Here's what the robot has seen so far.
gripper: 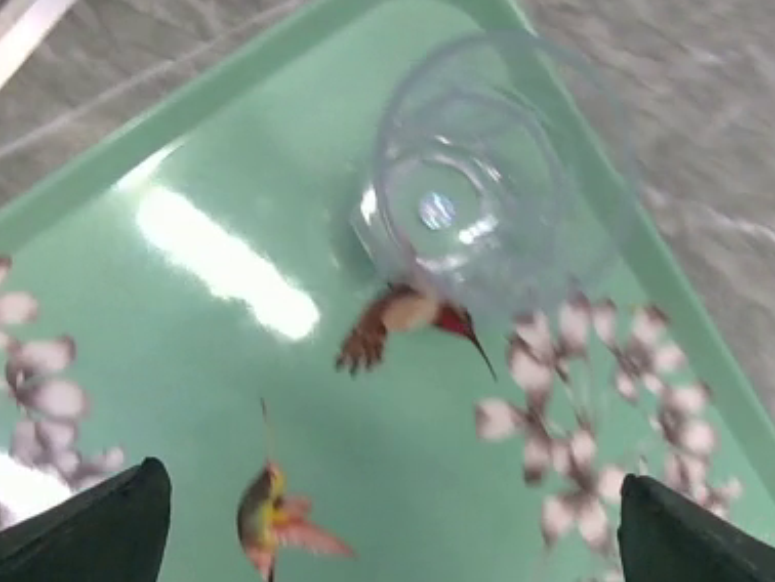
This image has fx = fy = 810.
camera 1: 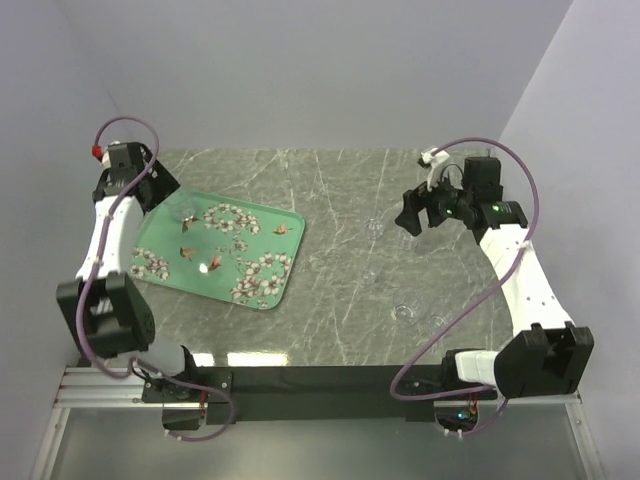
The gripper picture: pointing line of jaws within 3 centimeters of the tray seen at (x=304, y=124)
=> No
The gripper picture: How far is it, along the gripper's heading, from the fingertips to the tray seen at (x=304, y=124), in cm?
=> 19.5 centimeters
